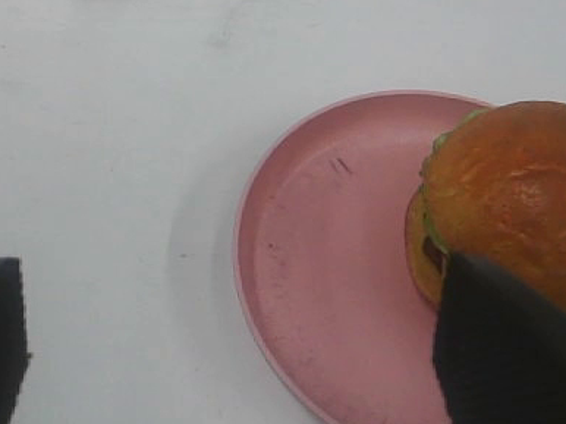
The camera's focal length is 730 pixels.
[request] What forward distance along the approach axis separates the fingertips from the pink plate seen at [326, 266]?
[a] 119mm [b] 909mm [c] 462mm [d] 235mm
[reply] d
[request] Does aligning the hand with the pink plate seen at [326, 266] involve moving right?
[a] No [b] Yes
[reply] b
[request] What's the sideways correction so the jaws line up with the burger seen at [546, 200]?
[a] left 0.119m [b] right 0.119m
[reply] b
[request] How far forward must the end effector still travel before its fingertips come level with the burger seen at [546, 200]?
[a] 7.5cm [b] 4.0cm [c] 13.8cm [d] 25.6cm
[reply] c
